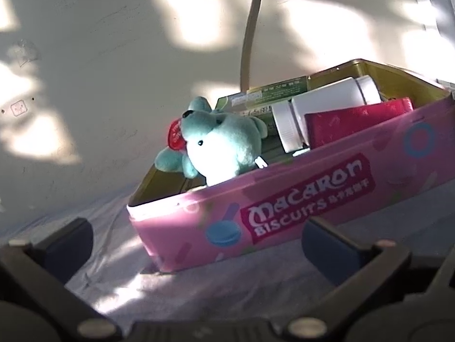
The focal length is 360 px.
If you packed items into a bag while scanning the picture left to right, would the white bottle at x=351, y=92 go in after the teal plush toy?
=> Yes.
If this photo were rotated 90 degrees counterclockwise, would the white bottle at x=351, y=92 end up above or below the teal plush toy?
=> Above.
If you crop this photo from the top edge downward, is the white bottle at x=351, y=92 the last of the two to be cut away, compared with the teal plush toy?
=> No.
